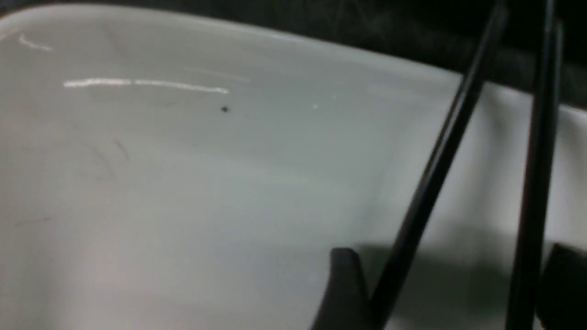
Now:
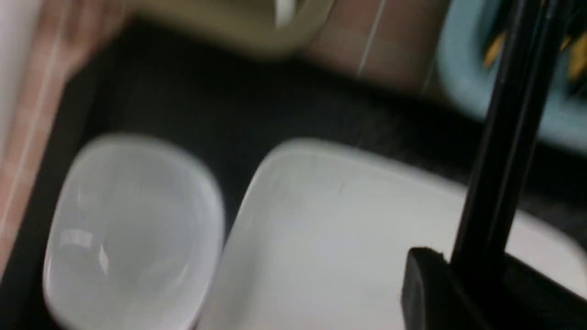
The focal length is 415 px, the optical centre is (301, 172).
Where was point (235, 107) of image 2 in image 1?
out of view
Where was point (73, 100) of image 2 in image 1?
out of view
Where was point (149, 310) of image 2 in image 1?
out of view
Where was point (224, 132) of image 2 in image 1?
out of view
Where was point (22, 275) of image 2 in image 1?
out of view
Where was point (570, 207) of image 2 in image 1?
out of view
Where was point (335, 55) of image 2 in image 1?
out of view
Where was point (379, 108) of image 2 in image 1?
out of view
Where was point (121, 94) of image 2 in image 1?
out of view
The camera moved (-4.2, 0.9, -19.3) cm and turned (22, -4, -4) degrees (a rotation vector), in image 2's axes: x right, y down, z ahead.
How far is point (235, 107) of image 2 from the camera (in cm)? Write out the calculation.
Match in image 1: out of view, so can't triangulate
Depth ≈ 31.4 cm
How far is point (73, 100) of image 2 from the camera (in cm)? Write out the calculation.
Match in image 1: out of view, so can't triangulate
Depth ≈ 30.7 cm
